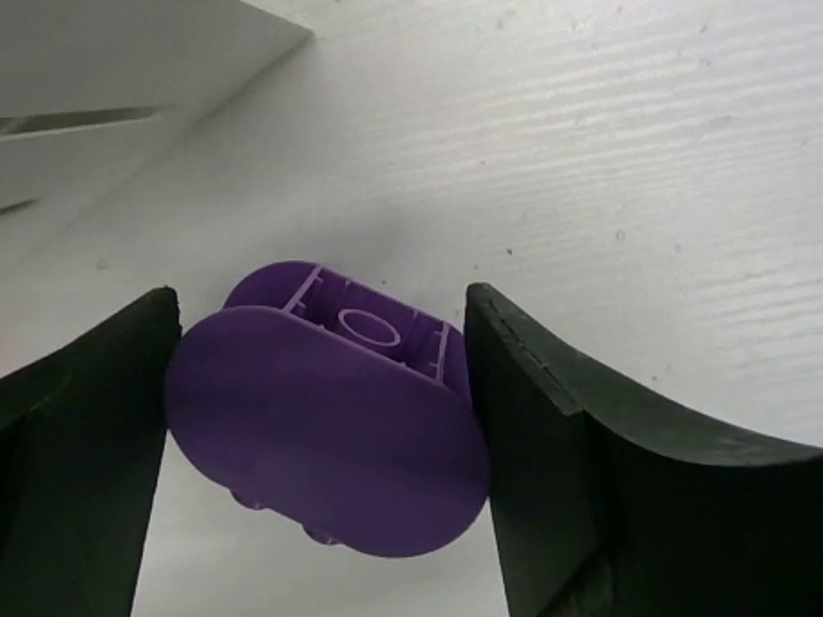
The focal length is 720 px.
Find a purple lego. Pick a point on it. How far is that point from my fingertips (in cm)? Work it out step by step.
Where the fingertips would meet: pixel (323, 302), depth: about 14.9 cm
Purple lego: pixel (319, 395), depth: about 11.7 cm
Forward = object depth - fingertip depth = 11.7 - 14.9 = -3.2 cm
Right of the fingertips: about 0.0 cm
Down from the fingertips: about 1.1 cm
Distance = sqrt(forward^2 + right^2 + down^2) = sqrt((-3.2)^2 + 0.0^2 + 1.1^2) = 3.4 cm
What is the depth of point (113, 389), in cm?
10.6
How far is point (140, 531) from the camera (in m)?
0.118
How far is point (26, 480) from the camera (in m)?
0.078
